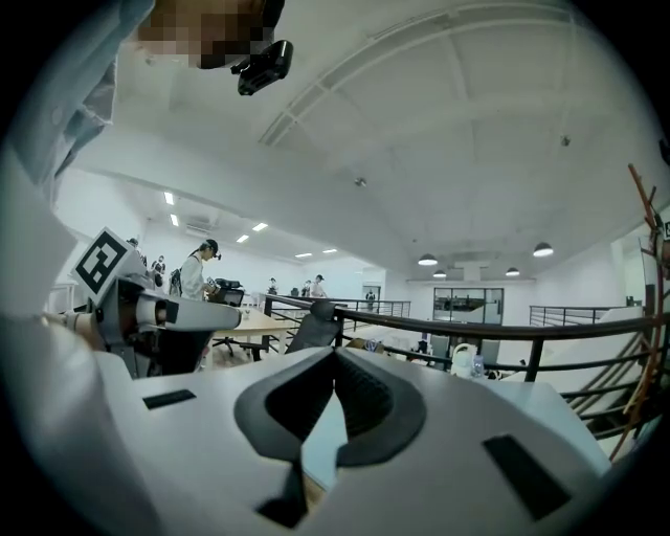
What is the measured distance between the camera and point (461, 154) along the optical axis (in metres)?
2.048

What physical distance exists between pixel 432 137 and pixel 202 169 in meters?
3.589

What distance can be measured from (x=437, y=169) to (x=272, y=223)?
335.9 centimetres

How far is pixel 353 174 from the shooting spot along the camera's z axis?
3.142 meters

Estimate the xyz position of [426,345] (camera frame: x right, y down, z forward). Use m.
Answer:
(4.583, 3.934, 6.958)

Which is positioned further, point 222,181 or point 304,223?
point 304,223

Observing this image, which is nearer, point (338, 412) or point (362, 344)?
point (338, 412)

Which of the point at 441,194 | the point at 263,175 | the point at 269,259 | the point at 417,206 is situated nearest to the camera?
the point at 263,175

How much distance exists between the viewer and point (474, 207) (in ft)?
10.635

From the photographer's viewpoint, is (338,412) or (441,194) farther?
(441,194)

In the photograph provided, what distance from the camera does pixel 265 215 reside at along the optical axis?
2.413 meters

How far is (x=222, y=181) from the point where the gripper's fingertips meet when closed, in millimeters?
2744

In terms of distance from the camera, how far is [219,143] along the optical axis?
1665 millimetres

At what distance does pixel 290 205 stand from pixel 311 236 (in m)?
0.731

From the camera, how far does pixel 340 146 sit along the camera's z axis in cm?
242.0

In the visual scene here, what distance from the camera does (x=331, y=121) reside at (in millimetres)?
1946

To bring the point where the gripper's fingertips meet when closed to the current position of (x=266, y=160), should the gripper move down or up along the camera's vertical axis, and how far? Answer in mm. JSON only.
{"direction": "up", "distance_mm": 1895}

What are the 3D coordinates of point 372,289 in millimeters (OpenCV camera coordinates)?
(1316, 762, 5752)

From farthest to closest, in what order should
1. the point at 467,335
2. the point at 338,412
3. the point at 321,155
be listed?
1. the point at 321,155
2. the point at 467,335
3. the point at 338,412

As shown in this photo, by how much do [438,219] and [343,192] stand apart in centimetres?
293.9

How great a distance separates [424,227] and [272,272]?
230.17 inches

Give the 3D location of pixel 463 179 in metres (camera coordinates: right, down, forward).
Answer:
(2.717, -1.926, 2.581)

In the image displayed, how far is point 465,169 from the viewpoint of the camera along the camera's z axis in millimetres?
2316

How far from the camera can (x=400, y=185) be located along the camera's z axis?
3.269 meters

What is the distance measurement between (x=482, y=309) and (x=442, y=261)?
294.0 cm

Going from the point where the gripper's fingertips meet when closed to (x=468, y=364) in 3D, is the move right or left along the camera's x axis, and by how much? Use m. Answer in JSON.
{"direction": "right", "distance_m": 0.565}

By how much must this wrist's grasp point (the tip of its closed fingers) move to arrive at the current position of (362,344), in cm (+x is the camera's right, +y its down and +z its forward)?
(17.0, 42.6, 82.4)
